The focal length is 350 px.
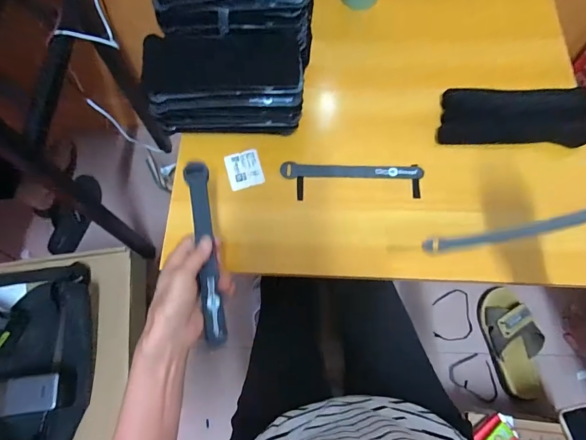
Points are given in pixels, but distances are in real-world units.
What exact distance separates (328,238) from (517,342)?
682 millimetres

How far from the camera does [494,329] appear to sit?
867mm

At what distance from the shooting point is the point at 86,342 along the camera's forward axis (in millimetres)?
547

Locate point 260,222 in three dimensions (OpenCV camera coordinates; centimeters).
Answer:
(-4.6, 0.5, 48.9)

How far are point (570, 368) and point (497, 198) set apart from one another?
711 mm

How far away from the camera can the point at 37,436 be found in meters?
0.469

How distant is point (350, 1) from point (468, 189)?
0.378m

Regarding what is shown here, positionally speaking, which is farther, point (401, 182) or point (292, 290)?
point (292, 290)

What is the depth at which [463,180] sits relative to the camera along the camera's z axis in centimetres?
49.2

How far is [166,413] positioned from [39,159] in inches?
40.06

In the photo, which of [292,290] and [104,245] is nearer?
[292,290]

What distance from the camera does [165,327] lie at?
302mm

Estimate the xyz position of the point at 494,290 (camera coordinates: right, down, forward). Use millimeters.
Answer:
(509, 182, 887)

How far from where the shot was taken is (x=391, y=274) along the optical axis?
46.6 cm

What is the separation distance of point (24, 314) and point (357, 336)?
0.551 metres

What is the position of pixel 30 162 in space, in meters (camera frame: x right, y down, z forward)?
(-0.765, -0.164, 1.005)

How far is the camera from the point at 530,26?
616 mm

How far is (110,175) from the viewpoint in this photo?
108.3 cm

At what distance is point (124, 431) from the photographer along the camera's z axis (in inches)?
11.16

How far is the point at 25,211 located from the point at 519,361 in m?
1.383

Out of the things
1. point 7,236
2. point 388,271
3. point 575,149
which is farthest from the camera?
point 7,236

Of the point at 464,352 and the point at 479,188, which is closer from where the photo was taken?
the point at 479,188

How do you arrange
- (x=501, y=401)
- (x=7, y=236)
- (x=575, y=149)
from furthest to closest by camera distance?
(x=7, y=236) > (x=501, y=401) > (x=575, y=149)
